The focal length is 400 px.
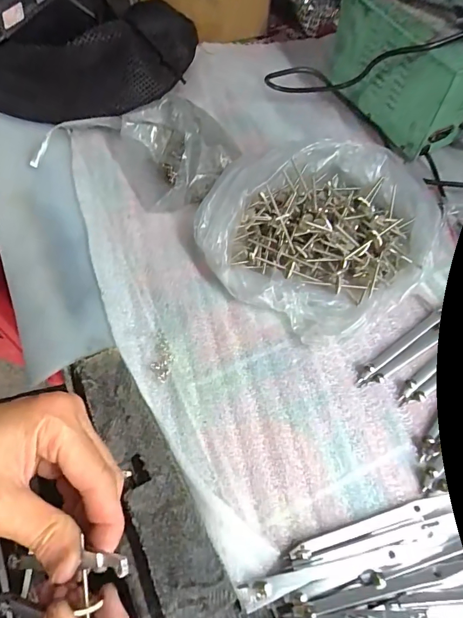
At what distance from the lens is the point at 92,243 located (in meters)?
0.36

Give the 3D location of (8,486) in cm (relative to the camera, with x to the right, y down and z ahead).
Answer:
(-10.4, 8.3, 18.8)

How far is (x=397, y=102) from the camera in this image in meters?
0.40

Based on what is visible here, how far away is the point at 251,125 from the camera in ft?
1.44

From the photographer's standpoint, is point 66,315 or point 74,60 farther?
point 74,60

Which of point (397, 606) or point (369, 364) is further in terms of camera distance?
point (369, 364)

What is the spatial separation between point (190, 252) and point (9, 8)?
28.6 centimetres

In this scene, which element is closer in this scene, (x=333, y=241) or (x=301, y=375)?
(x=301, y=375)

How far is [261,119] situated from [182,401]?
320 mm

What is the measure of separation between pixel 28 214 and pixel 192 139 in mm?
170

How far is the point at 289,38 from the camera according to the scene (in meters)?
0.52

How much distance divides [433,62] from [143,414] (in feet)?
1.23

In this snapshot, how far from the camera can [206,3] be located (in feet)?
1.57

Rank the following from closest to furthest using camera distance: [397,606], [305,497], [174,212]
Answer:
[397,606] → [305,497] → [174,212]

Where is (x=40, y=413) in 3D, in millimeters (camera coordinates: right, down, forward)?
(-94, 51, 198)

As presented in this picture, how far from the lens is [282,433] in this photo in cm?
28.5

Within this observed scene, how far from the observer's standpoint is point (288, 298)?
31.5cm

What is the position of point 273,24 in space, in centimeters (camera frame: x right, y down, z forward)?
(5.7, -38.5, 54.7)

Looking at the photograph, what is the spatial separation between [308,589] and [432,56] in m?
0.41

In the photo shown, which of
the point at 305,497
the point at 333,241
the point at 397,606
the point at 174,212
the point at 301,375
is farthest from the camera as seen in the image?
the point at 174,212

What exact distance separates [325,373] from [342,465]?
0.215ft

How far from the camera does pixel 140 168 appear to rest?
40.7 centimetres

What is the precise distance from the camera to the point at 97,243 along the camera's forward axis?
361 mm
